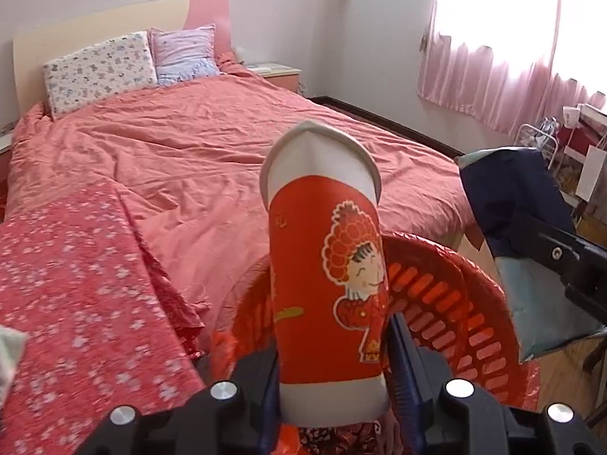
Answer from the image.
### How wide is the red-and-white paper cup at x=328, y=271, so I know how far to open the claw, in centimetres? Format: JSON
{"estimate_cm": 3.6}

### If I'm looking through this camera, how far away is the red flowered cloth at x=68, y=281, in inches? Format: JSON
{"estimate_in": 9.2}

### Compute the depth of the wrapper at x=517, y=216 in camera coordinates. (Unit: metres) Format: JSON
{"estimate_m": 0.152}

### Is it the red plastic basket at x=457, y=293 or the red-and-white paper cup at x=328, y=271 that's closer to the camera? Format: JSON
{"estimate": "red-and-white paper cup"}

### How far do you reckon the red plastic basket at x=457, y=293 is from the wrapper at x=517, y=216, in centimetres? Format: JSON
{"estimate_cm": 20.6}

